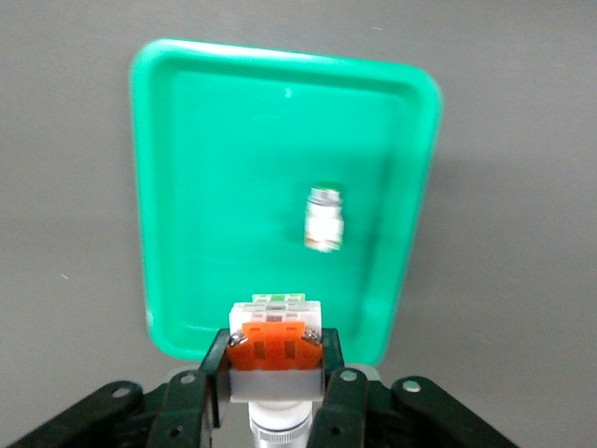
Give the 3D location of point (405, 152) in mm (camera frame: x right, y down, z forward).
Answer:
(96, -69, 333)

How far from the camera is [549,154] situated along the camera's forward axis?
35.0cm

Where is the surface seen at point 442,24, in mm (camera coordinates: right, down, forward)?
(121, -174, 307)

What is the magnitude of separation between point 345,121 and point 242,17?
12.6 centimetres

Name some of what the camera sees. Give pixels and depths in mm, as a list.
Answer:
- orange-red block (277, 339): 135 mm
- white-and-silver button (326, 217): 340 mm
- green tray (234, 140): 345 mm

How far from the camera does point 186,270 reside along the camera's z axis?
398 millimetres

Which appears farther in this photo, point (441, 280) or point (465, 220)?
point (441, 280)

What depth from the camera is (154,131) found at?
320 millimetres

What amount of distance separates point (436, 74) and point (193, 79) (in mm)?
218

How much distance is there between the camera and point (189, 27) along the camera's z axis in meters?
0.31

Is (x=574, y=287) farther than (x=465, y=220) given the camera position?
Yes

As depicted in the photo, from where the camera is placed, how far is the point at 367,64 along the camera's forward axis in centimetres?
29.5

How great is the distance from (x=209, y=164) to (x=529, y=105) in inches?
12.08

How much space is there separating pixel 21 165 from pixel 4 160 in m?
0.02

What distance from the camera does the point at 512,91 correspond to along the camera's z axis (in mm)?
328

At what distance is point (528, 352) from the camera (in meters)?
0.44

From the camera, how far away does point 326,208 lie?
339mm

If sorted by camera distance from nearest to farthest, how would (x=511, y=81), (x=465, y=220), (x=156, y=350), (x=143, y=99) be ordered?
(x=143, y=99) < (x=511, y=81) < (x=465, y=220) < (x=156, y=350)
